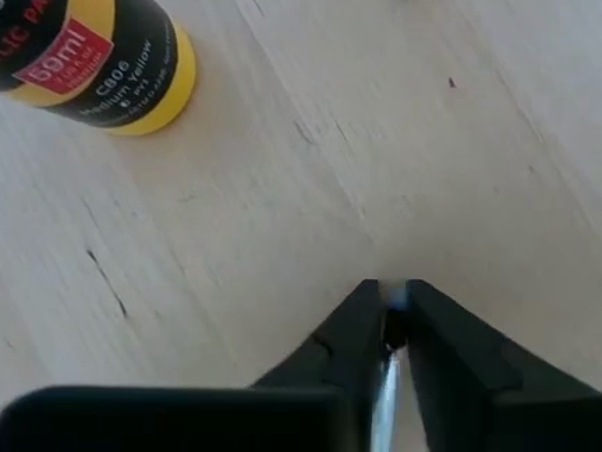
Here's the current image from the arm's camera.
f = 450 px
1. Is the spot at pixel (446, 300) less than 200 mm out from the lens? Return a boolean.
true
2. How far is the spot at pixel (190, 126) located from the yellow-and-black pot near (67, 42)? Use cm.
about 3.4 cm
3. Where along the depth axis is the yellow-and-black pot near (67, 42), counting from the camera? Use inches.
about 3.0 in
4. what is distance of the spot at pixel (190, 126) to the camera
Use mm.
about 108 mm
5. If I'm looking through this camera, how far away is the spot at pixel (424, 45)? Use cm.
about 9.6 cm
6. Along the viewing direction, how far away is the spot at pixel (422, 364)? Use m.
about 0.084 m
